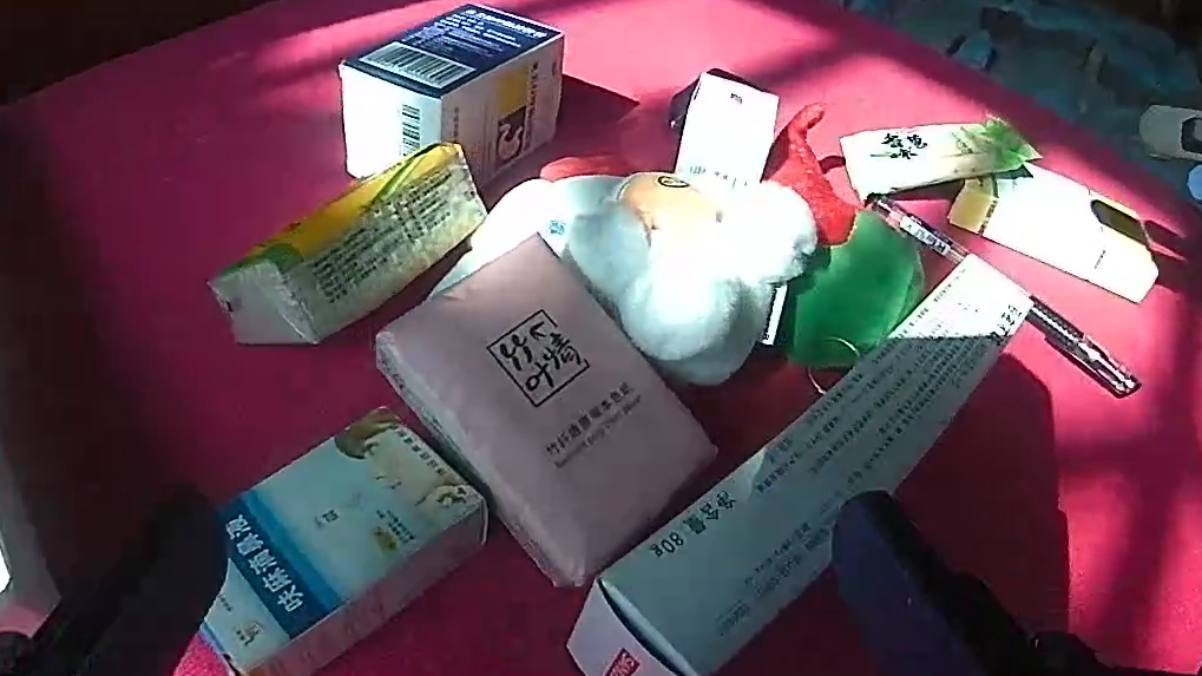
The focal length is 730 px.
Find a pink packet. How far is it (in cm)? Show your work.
Pixel: (544, 404)
Opposite edges: (468, 470), (626, 340)
Span in pixels = √((626 − 468)² + (470 − 340)²) = 205 px
Real span ≈ 4.9 cm
Distance = focal length × real span / span in pixels = 730 × 4.9 / 205 = 17.4 cm
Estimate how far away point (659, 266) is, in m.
0.178
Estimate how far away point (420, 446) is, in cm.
16.7
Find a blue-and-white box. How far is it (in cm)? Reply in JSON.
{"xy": [349, 545], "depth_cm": 14.5}
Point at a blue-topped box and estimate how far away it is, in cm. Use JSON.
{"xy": [450, 85], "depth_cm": 24.4}
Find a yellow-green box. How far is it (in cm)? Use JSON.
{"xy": [349, 244], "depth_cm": 19.2}
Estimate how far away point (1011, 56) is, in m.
0.993
